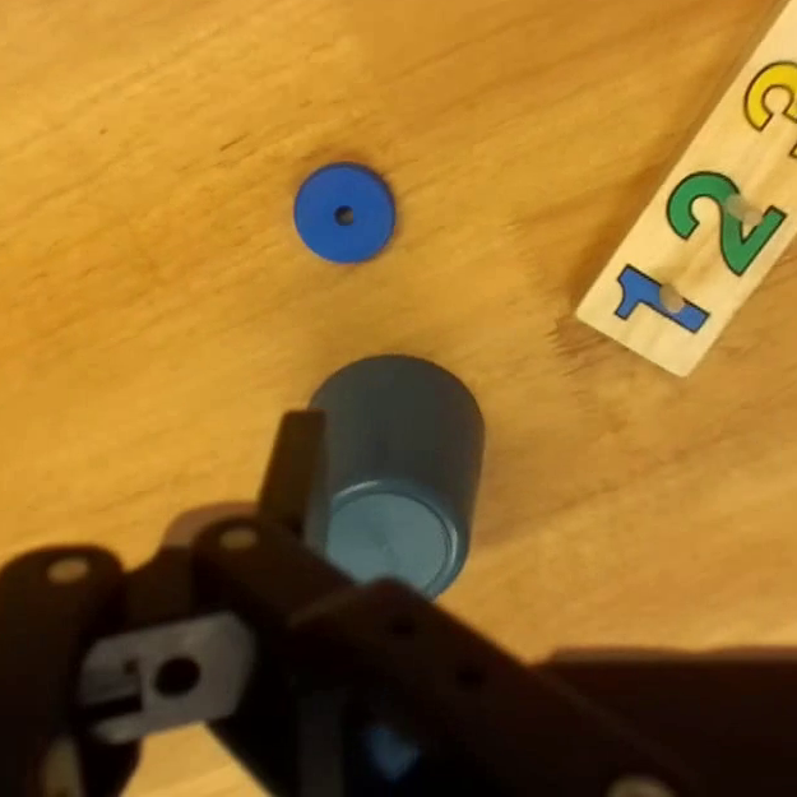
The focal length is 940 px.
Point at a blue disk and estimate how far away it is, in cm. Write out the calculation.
Location: (323, 214)
Opposite edges: (293, 212), (397, 212)
Span in pixels = 397 - 293 = 104 px
Real span ≈ 3.9 cm
Depth = focal length × real span / span in pixels = 940 × 3.9 / 104 = 35.2 cm
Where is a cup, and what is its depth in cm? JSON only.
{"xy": [408, 453], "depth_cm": 33.4}
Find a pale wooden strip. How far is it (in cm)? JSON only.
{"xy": [784, 179], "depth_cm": 34.7}
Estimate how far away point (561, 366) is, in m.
0.379
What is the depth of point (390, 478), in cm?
32.3
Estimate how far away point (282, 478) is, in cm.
13.2
